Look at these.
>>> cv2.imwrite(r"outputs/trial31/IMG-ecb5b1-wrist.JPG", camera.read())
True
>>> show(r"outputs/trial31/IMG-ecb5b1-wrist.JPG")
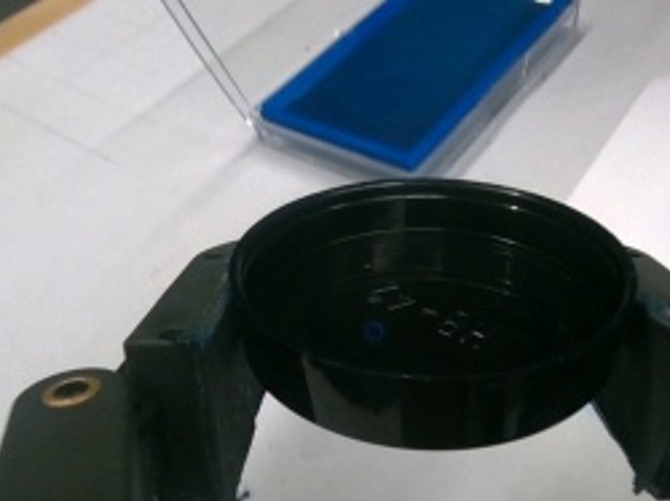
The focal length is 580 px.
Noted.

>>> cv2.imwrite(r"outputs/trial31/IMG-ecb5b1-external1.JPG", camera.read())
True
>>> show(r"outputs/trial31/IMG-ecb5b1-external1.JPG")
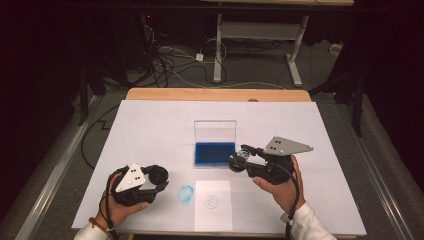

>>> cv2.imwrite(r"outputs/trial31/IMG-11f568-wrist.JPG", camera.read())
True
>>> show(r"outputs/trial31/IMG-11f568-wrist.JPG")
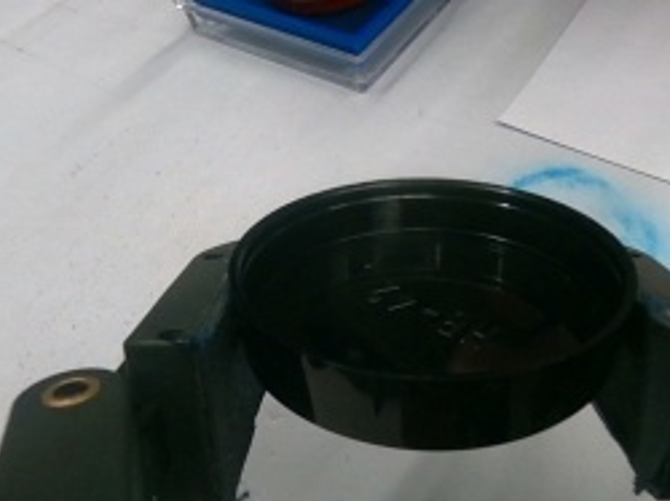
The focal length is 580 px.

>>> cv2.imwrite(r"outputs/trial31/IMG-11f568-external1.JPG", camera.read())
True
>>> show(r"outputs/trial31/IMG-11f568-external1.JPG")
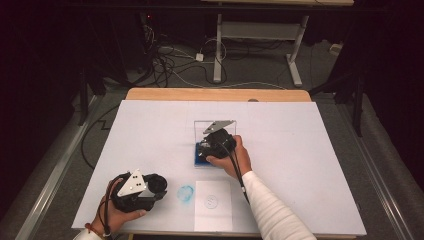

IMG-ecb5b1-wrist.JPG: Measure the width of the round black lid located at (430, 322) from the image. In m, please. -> about 0.055 m
